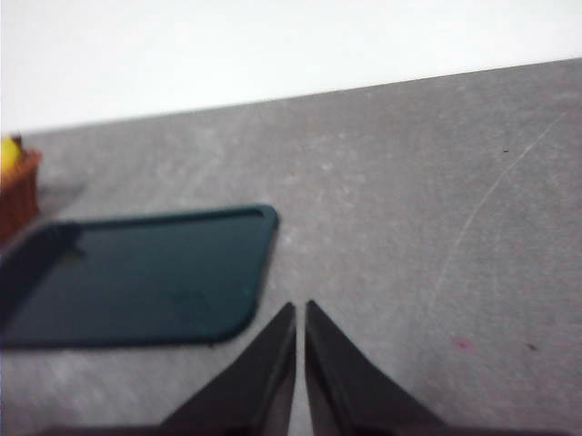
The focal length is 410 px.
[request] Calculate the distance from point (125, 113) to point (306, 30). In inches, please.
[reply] 14.4 inches.
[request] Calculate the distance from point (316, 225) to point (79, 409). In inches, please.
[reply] 8.7 inches.
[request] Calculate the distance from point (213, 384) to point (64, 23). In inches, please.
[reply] 31.1 inches.
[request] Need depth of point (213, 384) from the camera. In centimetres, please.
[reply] 7.9 centimetres.
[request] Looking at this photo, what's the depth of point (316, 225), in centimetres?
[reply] 37.2 centimetres.
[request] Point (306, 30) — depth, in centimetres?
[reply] 64.6 centimetres.
